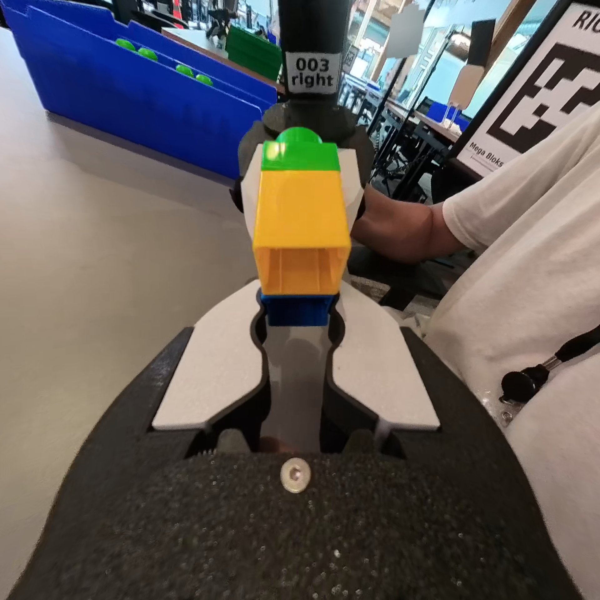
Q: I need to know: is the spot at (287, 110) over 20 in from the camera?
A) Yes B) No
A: B
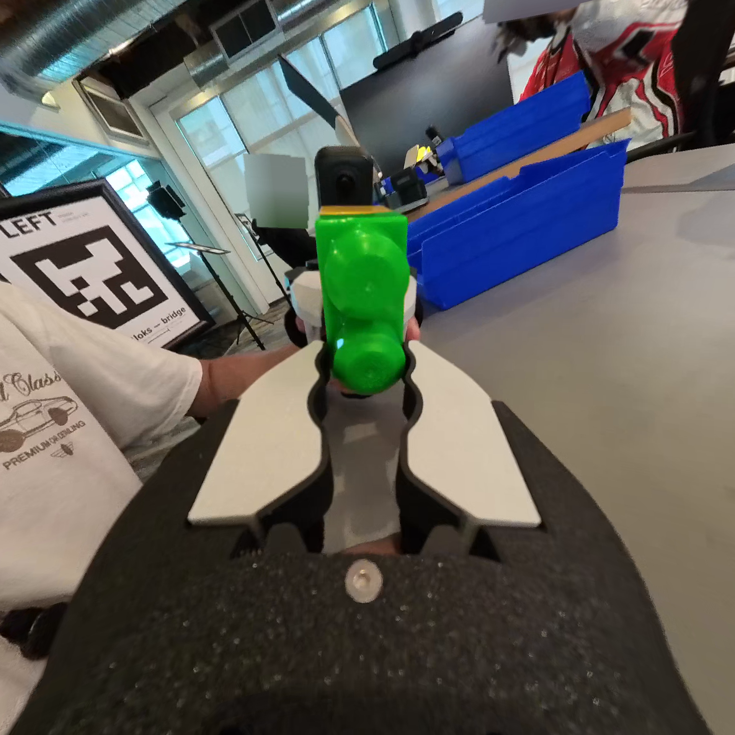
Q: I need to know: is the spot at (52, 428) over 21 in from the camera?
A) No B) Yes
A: A
